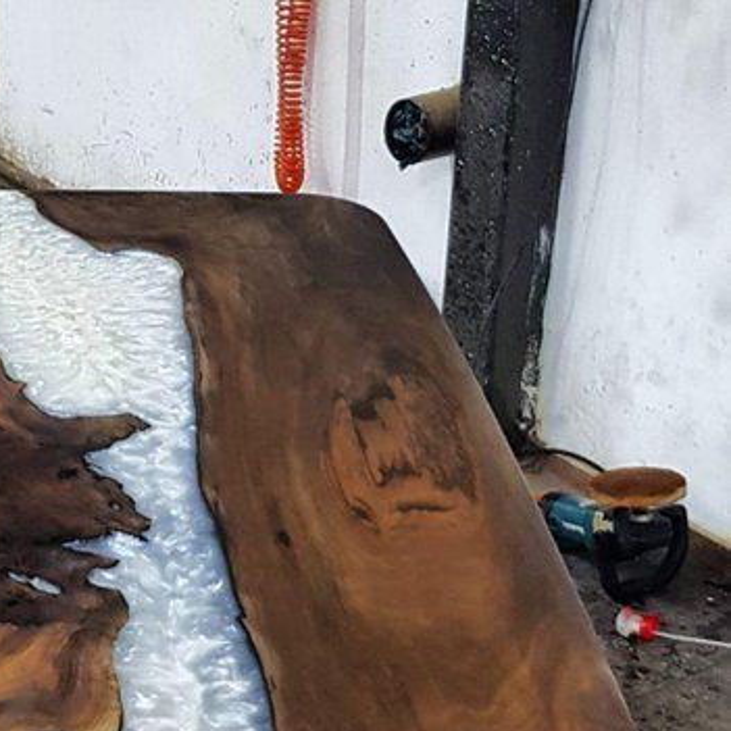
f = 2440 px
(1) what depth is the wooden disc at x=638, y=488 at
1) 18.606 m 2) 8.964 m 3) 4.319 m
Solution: 3)
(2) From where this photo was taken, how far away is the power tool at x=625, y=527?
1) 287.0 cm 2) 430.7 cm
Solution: 2)
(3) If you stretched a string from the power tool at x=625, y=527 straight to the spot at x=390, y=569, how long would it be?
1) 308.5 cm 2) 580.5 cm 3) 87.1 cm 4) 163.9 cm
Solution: 4)
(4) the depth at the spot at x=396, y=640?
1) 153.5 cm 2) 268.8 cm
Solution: 2)
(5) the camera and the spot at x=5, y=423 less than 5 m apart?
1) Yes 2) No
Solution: 1)
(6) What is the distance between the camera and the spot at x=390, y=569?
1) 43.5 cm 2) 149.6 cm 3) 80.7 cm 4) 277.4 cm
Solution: 4)
